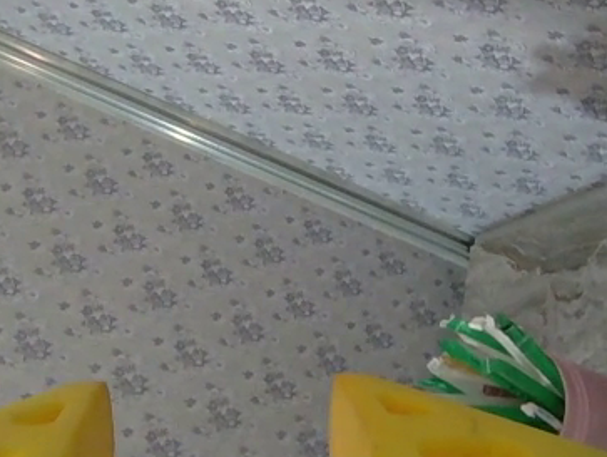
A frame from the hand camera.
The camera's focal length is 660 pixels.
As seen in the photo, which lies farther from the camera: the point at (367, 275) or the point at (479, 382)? point at (367, 275)
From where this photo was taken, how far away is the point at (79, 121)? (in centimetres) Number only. 87.7
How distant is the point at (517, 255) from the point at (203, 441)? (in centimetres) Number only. 48.5
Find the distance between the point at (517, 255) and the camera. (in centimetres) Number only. 93.7
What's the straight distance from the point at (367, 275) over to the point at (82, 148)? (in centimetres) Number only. 45.8
